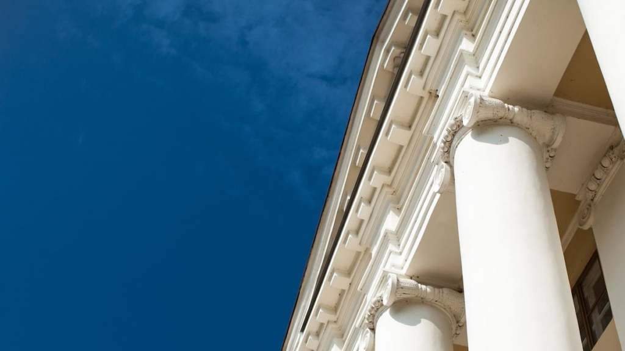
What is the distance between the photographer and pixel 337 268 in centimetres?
2220

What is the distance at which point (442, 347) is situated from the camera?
17312mm

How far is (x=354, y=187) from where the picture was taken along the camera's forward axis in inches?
818

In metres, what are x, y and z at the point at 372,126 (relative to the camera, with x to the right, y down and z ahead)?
(1.76, -1.45, 23.02)

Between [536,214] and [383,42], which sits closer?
[536,214]

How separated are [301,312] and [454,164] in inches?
499

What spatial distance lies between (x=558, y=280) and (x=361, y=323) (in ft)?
33.1

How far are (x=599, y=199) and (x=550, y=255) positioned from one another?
4709mm

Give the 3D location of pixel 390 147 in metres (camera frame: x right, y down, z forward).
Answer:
(1.93, -0.70, 19.30)

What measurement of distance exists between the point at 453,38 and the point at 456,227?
4.34 metres

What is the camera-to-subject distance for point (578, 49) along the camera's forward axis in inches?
637

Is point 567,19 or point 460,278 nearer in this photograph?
point 567,19

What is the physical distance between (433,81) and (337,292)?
7917mm

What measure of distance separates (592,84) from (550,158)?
2.13m

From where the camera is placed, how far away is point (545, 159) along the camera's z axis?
49.2 feet

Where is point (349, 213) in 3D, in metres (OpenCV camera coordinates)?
(1.00, 1.03, 21.11)

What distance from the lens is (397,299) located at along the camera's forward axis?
17.9 meters

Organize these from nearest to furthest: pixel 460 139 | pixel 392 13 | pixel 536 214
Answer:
1. pixel 536 214
2. pixel 460 139
3. pixel 392 13

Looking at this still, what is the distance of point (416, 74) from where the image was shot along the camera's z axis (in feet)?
58.5

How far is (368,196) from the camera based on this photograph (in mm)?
20531

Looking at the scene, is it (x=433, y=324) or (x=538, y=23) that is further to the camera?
(x=433, y=324)

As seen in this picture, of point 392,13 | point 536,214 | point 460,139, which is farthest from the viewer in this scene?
point 392,13

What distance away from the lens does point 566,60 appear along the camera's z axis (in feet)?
49.0
